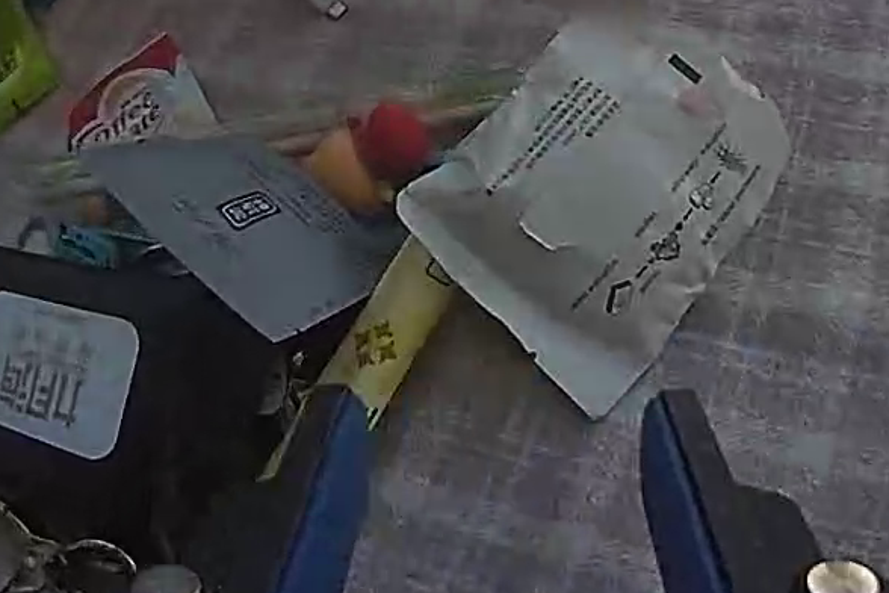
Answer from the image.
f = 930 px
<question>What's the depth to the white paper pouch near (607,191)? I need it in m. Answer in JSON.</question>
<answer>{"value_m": 0.23}</answer>
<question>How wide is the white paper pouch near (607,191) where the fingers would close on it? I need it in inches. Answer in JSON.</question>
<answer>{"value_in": 4}</answer>
